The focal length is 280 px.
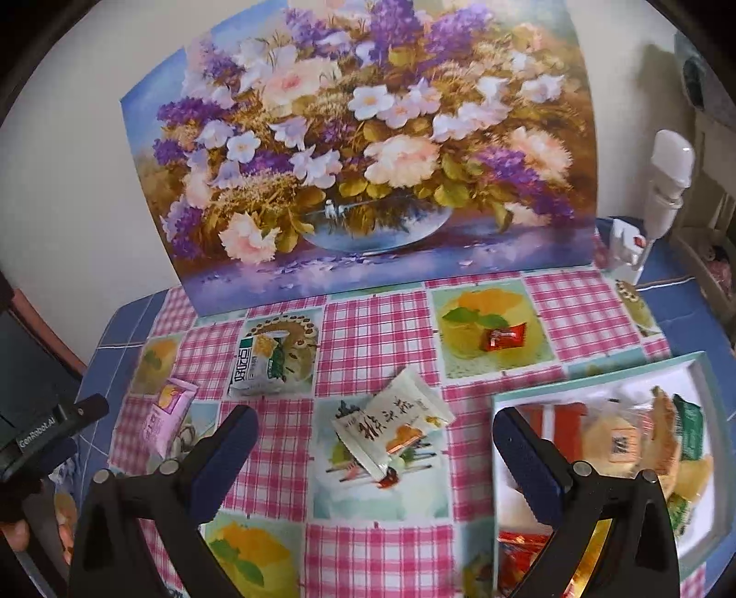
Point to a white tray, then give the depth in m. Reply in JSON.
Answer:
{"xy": [603, 389], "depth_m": 0.194}

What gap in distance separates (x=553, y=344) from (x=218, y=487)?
0.296 metres

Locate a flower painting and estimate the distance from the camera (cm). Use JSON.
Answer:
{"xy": [368, 152], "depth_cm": 25.3}

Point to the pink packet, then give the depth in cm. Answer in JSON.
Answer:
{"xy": [168, 414], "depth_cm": 26.2}

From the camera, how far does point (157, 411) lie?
0.851ft

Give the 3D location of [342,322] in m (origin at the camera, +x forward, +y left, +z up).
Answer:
(0.327, 0.035, 0.001)

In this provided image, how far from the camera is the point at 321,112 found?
0.227 metres

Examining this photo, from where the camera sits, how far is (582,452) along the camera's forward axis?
0.154 m

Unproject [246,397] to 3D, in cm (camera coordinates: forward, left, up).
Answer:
(29.1, 14.3, -8.4)

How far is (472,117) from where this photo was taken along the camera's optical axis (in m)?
0.217

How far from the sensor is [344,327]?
0.322 metres

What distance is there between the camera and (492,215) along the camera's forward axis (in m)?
0.279

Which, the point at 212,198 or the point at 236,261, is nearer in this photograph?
the point at 212,198

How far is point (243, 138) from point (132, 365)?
0.439m

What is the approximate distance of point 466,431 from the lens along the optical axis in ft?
0.725

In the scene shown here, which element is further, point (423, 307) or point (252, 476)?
point (423, 307)

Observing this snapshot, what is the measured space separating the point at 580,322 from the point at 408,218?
22.7 centimetres

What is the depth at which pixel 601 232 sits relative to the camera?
327mm

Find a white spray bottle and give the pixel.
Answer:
[663, 189]

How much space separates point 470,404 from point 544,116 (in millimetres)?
312

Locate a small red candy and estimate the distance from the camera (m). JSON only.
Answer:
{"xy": [504, 338], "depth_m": 0.247}

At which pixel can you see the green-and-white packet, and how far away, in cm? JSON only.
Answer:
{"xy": [265, 366], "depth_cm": 27.9}

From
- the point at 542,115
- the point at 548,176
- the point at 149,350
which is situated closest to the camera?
the point at 542,115
